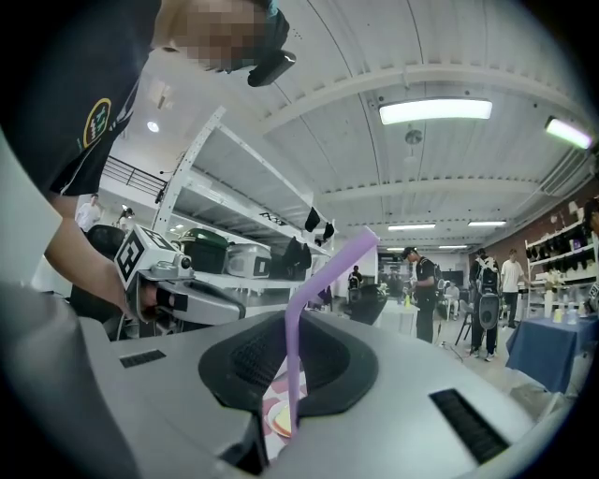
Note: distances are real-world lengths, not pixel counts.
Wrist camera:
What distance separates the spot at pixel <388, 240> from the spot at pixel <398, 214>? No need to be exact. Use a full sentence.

Taking depth into account, the spot at pixel <388, 240> and the spot at pixel <398, 214> are 2.2m apart.

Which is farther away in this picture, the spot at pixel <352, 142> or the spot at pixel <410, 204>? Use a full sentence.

In this photo, of the spot at pixel <352, 142> and the spot at pixel <410, 204>, the more distant one is the spot at pixel <410, 204>.

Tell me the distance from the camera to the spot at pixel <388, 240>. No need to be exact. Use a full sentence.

Along the camera's viewing axis, the spot at pixel <388, 240> is 5.1m out.

